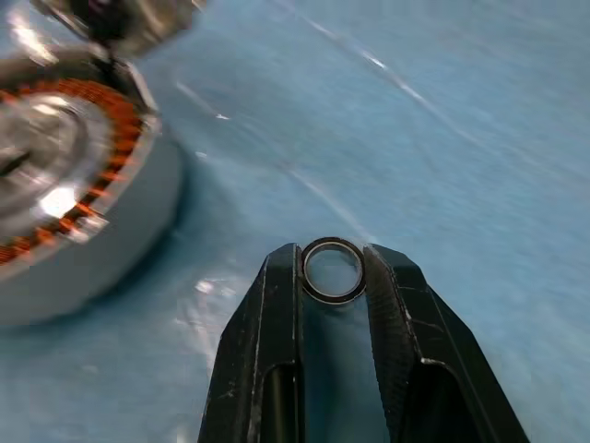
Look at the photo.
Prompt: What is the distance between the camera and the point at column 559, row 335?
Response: It's about 10.5 centimeters away.

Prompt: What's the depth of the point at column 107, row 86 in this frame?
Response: Somewhere near 12.5 centimeters.

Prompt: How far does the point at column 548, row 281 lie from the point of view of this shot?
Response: Depth: 11.4 centimeters.

